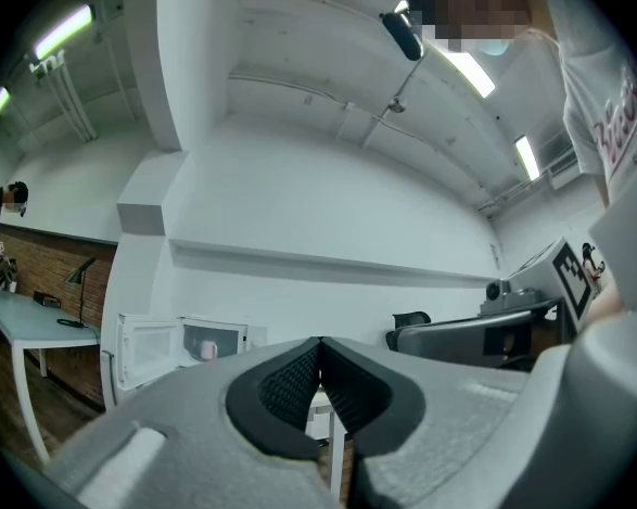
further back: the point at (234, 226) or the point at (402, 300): the point at (402, 300)
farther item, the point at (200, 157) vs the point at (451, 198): the point at (451, 198)
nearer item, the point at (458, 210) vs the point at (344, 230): the point at (344, 230)
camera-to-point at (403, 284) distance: 5.0 feet
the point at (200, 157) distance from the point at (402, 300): 7.6 feet
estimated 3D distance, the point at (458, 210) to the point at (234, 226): 11.1 feet
